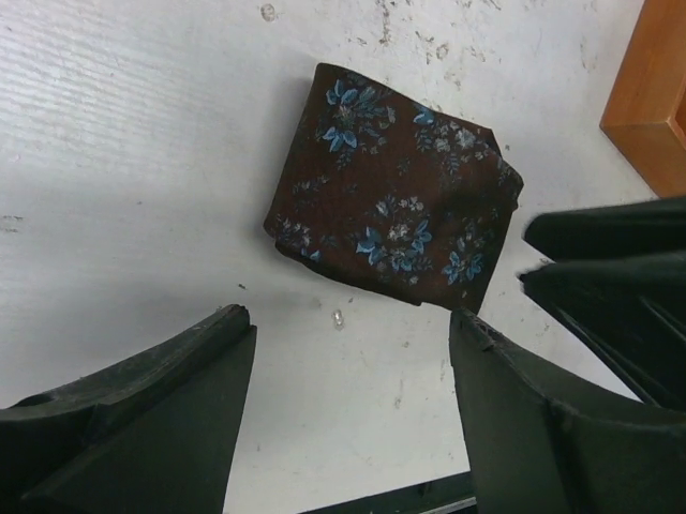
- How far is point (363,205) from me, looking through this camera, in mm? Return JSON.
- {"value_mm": 168}
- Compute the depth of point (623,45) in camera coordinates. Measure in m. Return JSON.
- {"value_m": 0.34}
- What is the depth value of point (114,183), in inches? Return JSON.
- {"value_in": 7}
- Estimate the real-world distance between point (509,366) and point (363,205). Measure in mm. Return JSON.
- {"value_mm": 91}
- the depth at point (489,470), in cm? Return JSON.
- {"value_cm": 10}
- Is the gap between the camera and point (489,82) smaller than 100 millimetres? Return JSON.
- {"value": false}
